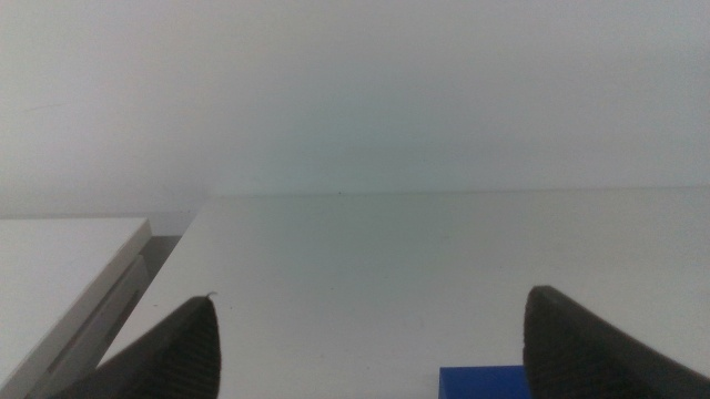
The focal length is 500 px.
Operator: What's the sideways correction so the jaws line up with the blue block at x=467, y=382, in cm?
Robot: Maybe 6.3 cm to the right.
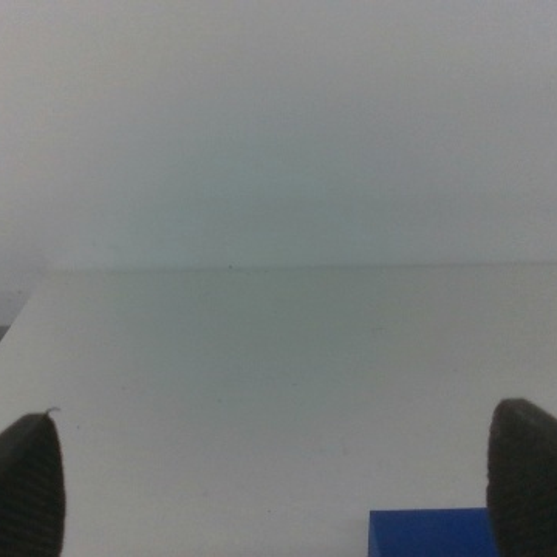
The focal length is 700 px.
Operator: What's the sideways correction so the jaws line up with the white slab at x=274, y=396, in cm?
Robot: Maybe 1.2 cm to the right.
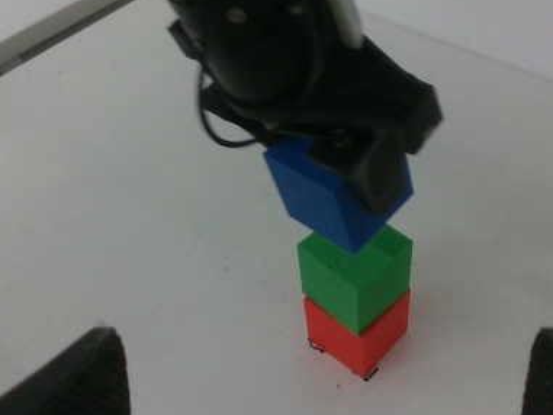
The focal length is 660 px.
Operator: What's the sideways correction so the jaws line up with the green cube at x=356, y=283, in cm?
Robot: Maybe 3.0 cm to the right.
